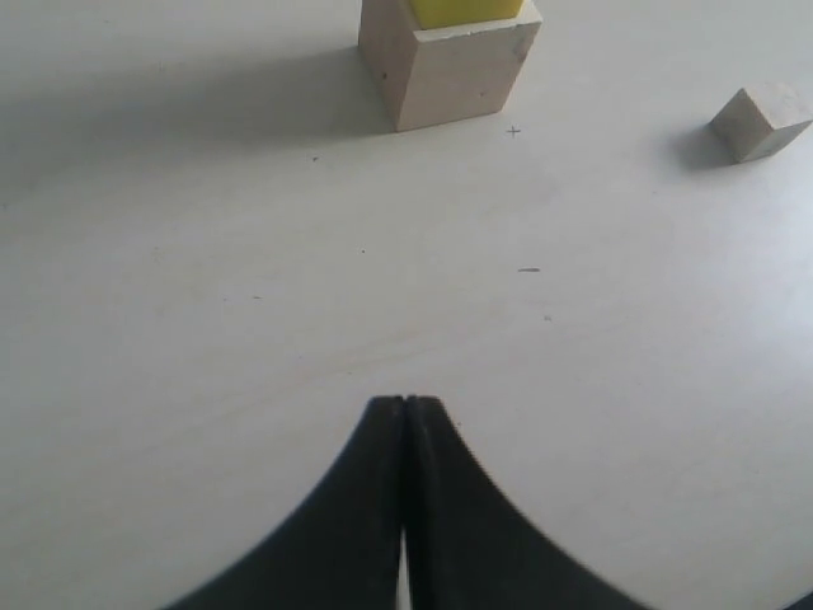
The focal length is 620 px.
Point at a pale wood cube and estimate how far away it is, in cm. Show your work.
Location: (445, 75)
Endpoints: (369, 65), (521, 65)
Size in pixels = 521 - 369 = 152 px
Actual size: about 9.9 cm
Depth = focal length * actual size / size in pixels = 620 * 9.9 / 152 = 40.4 cm
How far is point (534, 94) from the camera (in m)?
0.443
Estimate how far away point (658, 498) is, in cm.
33.4
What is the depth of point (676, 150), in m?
0.440
